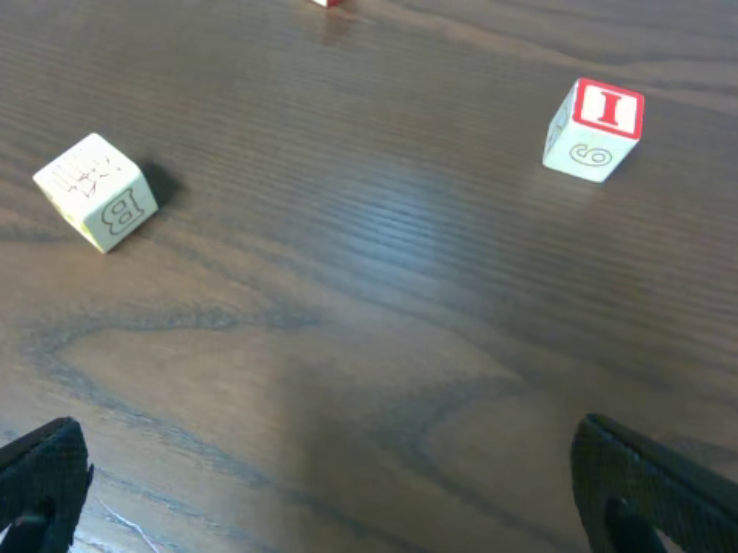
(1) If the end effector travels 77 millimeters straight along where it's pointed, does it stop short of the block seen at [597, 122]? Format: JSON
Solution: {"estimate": true}
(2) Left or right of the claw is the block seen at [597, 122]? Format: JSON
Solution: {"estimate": "right"}
